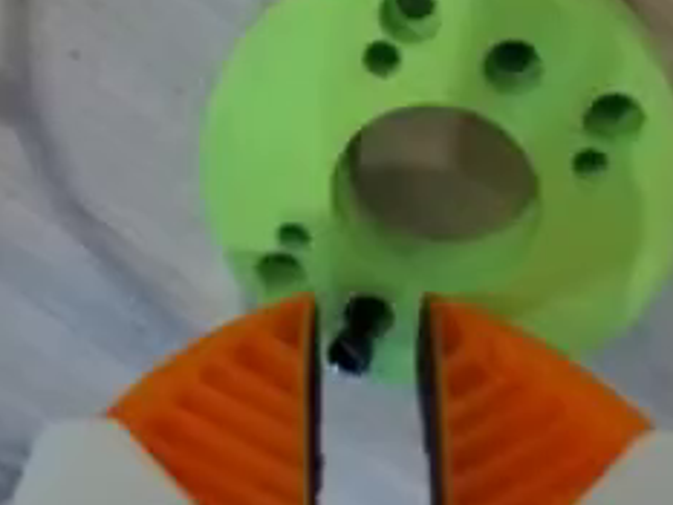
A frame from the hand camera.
**Compare the depth of the small dark screw at (359,333) and pixel (515,419). Which is farther?**
the small dark screw at (359,333)

**Q: distance between the small dark screw at (359,333) and the single bright green round disc at (446,148)? Roughly is fine. Write numbers in words.**
four centimetres

**Checking: how far is the single bright green round disc at (446,148) from my camera right now? Roughly is fine. Write numbers in words.**
twenty centimetres

**Need depth of pixel (576,287) from the camera. Roughly is fine. Write numbers in words.**
twenty centimetres

**the depth at pixel (385,295)? Roughly is fine. Write numbers in words.**
twenty centimetres

**Need depth of pixel (579,344) from the camera. Roughly is fine. Write numbers in words.**
twenty centimetres

**Tell me how far into the scene pixel (76,477) sits, measured from the camera. Roughly is fine. Write numbers in words.**
sixteen centimetres

